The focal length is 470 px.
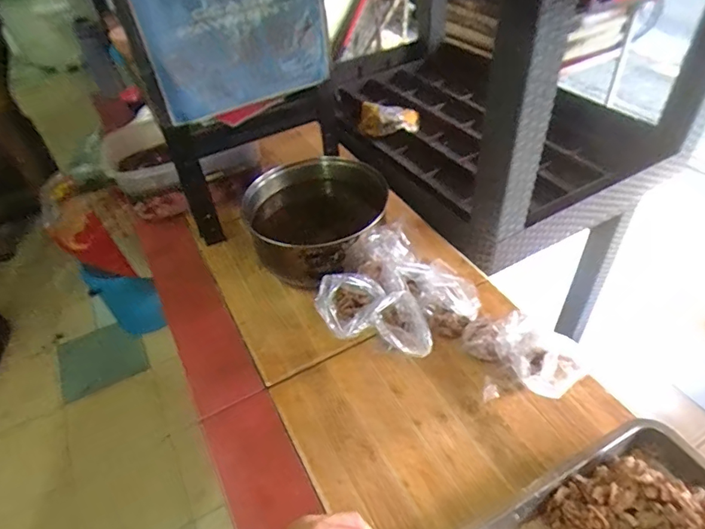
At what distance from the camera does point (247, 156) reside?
2.948 feet

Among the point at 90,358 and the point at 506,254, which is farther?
the point at 90,358

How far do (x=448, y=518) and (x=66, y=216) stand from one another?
1322 mm

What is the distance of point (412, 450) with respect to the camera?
601 mm

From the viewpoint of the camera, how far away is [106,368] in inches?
66.00

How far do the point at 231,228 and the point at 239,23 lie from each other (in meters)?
0.397

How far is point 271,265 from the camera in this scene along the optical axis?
84.3cm

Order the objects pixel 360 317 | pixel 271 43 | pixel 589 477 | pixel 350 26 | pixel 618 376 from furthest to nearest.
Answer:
pixel 350 26, pixel 618 376, pixel 271 43, pixel 360 317, pixel 589 477

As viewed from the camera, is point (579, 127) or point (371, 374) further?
point (579, 127)

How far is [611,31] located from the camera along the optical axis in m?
1.512

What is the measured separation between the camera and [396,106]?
1387mm

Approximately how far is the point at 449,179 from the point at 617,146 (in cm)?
44.6

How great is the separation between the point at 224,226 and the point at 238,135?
0.726 ft

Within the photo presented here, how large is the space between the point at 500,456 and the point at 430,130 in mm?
941

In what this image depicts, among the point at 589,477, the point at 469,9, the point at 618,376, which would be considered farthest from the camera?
the point at 469,9

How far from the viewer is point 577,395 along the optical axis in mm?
636

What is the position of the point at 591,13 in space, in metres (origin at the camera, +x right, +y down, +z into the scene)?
(0.701, -0.738, 1.401)

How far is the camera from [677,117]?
97.9 cm

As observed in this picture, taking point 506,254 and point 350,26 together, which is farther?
point 350,26

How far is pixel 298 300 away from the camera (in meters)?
0.780

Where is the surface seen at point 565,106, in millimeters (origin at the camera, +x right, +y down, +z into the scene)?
(514, -381, 1150)

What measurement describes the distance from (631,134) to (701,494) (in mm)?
926

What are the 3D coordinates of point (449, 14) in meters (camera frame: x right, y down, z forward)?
(0.336, -0.865, 1.644)
